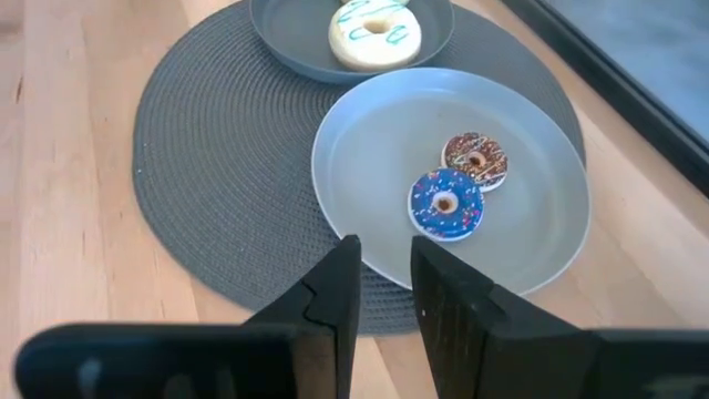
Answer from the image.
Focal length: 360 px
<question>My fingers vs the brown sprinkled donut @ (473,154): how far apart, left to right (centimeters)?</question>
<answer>Right by 7.7 cm.</answer>
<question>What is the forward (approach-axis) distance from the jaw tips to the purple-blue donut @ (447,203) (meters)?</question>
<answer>0.125 m.</answer>
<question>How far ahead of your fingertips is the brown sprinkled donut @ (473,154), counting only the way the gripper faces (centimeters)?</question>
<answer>16.5 cm.</answer>
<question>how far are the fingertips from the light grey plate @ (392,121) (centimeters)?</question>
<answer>20.1 cm.</answer>
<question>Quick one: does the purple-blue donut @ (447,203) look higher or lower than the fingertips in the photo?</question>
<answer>Higher.</answer>
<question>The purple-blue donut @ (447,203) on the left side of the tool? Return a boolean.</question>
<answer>False</answer>
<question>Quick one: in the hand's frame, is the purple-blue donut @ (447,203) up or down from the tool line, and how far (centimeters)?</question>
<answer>Down by 3.0 cm.</answer>
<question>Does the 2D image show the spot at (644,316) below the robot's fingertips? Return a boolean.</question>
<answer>True.</answer>
